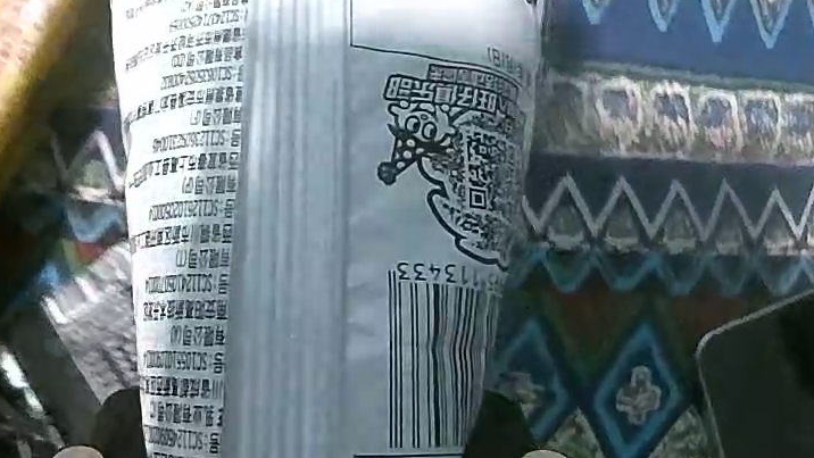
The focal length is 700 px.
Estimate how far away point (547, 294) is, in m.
0.18
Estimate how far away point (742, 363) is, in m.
0.17
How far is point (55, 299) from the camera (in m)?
0.19
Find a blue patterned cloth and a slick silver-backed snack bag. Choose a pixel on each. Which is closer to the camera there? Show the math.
Blue patterned cloth: at (772, 99), depth ≈ 19.0 cm
Slick silver-backed snack bag: at (324, 74), depth ≈ 8.9 cm
Comparison: 8.9 < 19.0
Closer to the camera: slick silver-backed snack bag
